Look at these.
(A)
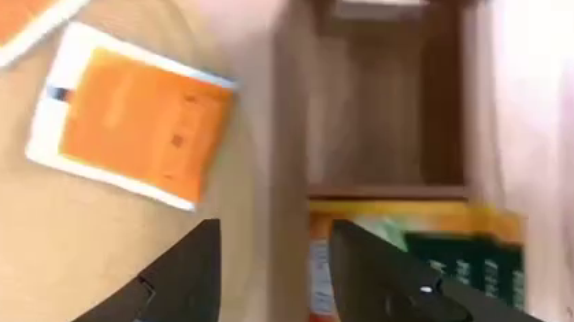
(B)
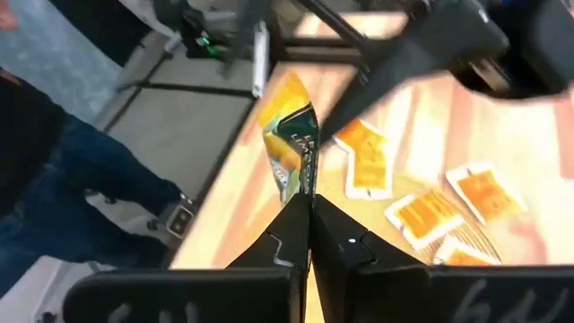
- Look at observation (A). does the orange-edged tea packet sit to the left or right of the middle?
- Left.
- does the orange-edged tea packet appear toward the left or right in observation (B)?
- Right.
